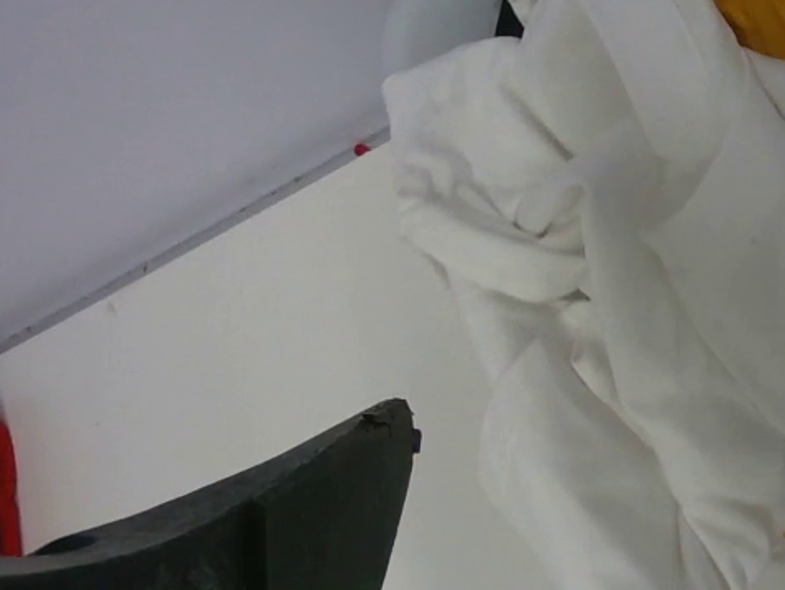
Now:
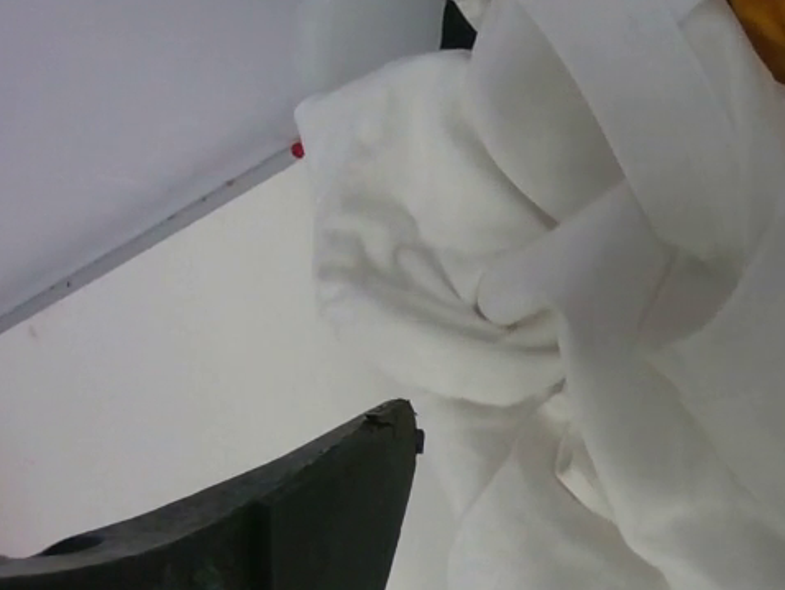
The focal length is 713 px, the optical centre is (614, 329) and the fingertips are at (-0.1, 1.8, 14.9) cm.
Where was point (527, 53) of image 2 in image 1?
[567, 21]
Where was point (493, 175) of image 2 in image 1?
[531, 124]
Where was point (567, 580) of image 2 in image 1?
[577, 439]
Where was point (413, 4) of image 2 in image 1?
[475, 12]
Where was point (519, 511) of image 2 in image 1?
[541, 380]
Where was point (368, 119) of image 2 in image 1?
[441, 84]
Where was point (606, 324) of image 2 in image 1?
[616, 221]
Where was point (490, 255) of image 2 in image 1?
[525, 187]
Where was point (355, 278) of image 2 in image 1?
[425, 197]
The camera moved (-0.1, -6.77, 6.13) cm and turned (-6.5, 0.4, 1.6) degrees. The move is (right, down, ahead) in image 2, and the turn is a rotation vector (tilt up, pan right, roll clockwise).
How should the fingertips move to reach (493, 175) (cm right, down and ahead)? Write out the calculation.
Same point in image 1: (531, 124)
Lens distortion: small
With the camera's turn undone = (531, 124) rotated by (6.5, -0.4, -1.6) degrees = (515, 35)
Parallax in y = 35 - 175 = -140 px
Pixels from centre = 35 - 329 = -294 px
Depth = (focal length · move down - pixels from centre · move ahead) / parallax = (713 · (-6.77) - (-294) · 6.13) / (-140) = (-4827.01 - (-1802.22)) / (-140) = -3024.79 / (-140) = 21.6 cm
Right of the camera = (x - centre x) · depth / focal length = (493 - 614) · 21.6 / 713 = -3.7 cm
Down from the camera = (y - centre y) · depth / focal length = (175 - 329) · 21.6 / 713 = -4.7 cm
Offset = (right, down, depth) - fingertips = (-3.7, -4.7, 21.6) - (-0.1, 1.8, 14.9) = (-3.6, -6.5, 6.7) cm
Between the fingers? no
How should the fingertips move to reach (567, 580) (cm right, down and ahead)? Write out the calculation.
Same point in image 1: (577, 439)
Lens distortion: small
With the camera's turn undone = (577, 439) rotated by (6.5, -0.4, -1.6) degrees = (574, 358)
Parallax in y = 358 - 580 = -222 px
Pixels from centre = 358 - 329 = 29 px
Depth = (focal length · move down - pixels from centre · move ahead) / parallax = (713 · (-6.77) - 29 · 6.13) / (-222) = (-4827.01 - 177.77) / (-222) = -5004.78 / (-222) = 22.5 cm
Right of the camera = (x - centre x) · depth / focal length = (567 - 614) · 22.5 / 713 = -1.5 cm
Down from the camera = (y - centre y) · depth / focal length = (580 - 329) · 22.5 / 713 = 7.9 cm
Offset = (right, down, depth) - fingertips = (-1.5, 7.9, 22.5) - (-0.1, 1.8, 14.9) = (-1.4, 6.1, 7.6) cm
Between the fingers? no
